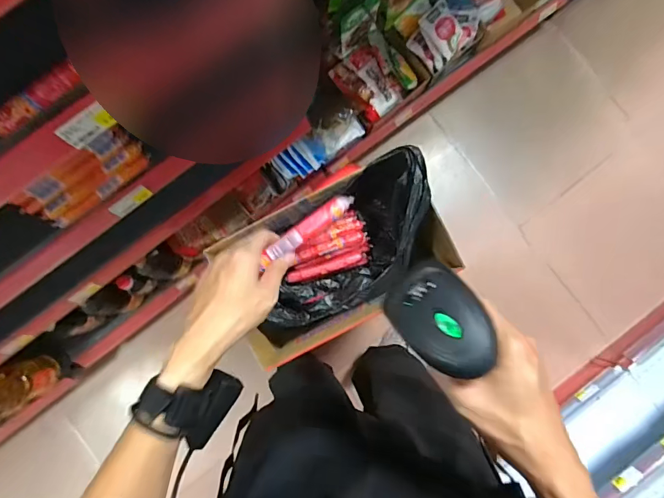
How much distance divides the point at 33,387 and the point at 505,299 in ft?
4.514

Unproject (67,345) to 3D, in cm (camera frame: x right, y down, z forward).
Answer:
(-65.5, 23.8, 105.7)

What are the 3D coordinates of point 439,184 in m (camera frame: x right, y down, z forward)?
(0.350, -0.209, 1.389)

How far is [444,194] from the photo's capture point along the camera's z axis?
1410 millimetres

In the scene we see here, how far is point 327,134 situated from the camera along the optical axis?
3.531 ft

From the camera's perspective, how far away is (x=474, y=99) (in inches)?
53.28

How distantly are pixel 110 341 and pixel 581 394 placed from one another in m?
1.320

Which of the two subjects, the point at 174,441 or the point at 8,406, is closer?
the point at 174,441

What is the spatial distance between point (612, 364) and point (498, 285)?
1.248 feet

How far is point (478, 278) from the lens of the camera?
1431 mm

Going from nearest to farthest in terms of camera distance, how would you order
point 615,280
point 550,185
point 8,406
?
point 8,406
point 550,185
point 615,280

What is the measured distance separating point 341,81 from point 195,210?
1.661ft

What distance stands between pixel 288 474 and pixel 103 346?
0.969 m

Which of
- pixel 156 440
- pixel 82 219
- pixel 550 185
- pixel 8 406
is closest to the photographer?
pixel 156 440

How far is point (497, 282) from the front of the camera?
4.608 ft

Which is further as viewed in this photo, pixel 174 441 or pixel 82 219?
pixel 82 219

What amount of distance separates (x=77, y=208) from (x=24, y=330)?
1.277 ft

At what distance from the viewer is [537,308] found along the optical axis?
136.1cm

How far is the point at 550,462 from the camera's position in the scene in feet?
0.950

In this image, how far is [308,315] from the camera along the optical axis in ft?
2.413

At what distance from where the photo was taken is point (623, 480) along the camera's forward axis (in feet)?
3.171

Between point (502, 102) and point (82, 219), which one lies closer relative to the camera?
point (82, 219)

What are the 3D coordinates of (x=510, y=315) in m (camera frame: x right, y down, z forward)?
(0.583, 0.217, 1.397)
